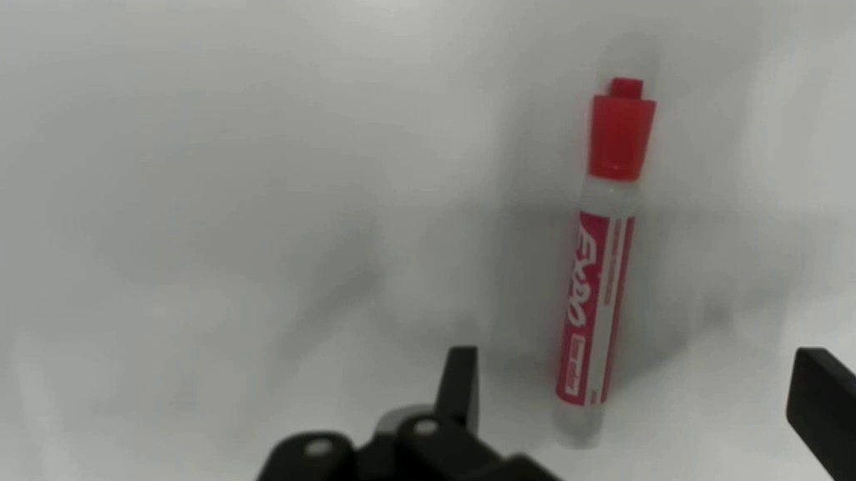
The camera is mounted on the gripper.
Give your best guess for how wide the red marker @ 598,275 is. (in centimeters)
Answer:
1.6 cm
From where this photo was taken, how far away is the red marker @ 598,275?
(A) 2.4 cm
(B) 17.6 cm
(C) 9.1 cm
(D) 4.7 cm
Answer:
(B)
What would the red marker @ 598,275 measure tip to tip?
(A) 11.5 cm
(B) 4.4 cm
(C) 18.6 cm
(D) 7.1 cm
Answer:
(A)
